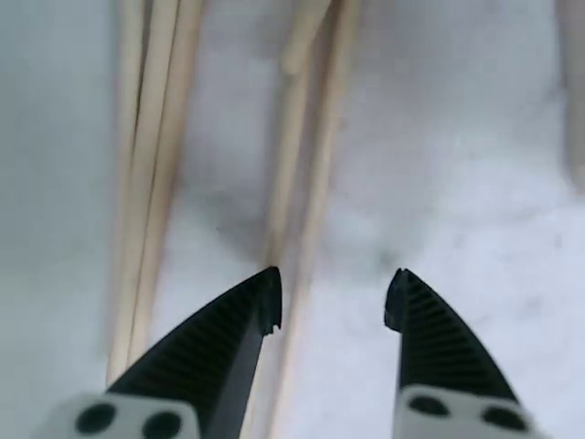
**Question:** distance from point (537,105) to point (29,99), in cm?
**Answer:** 15.2 cm

**Question:** distance from point (458,33) to point (466,263), in cm?
**Answer:** 7.5 cm

**Question:** distance from point (522,252) to point (538,87), in cm?
**Answer:** 5.6 cm

**Question:** From this vantage point, how far off is point (538,87), in cm?
**Answer:** 12.5 cm

**Question:** 6.8 cm — is point (29,99) closer than that to the camera? Return a boolean.
**Answer:** false

**Question:** Where along the depth axis is point (522,252), counting from the camera, in cm?
**Answer:** 14.5 cm

**Question:** Along the viewing direction, how far away is point (458,33), in cm?
**Answer:** 11.9 cm

